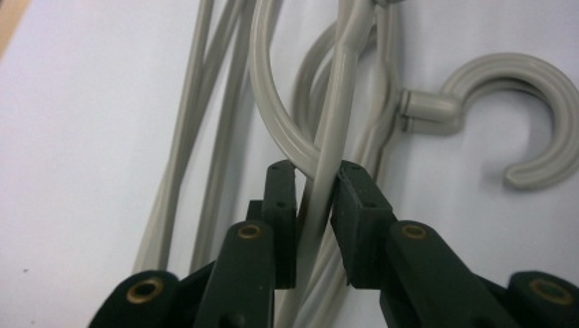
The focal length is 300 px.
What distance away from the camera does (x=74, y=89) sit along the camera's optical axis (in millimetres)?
248

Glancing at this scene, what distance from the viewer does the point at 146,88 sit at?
22.7 cm

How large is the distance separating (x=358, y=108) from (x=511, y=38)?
0.09 metres

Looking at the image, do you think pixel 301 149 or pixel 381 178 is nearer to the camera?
pixel 301 149

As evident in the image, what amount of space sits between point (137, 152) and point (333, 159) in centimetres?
16.9

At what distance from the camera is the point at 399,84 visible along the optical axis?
0.560ft

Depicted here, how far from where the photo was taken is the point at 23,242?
0.22 m

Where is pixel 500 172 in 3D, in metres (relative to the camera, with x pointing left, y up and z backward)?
(-0.107, -0.005, -0.148)

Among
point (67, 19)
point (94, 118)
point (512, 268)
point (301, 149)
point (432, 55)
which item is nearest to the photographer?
point (301, 149)

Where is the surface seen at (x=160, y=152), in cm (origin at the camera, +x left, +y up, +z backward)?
(9.0, 0.8, -20.8)

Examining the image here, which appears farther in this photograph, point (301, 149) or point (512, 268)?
point (512, 268)

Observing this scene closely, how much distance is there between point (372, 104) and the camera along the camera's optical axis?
0.568 feet

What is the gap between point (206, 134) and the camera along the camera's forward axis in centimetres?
20.1

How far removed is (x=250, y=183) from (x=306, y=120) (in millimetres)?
52

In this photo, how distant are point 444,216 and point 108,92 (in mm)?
255

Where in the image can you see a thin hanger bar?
[335,123]

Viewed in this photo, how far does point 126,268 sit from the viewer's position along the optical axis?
0.19 m

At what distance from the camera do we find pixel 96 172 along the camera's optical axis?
218mm
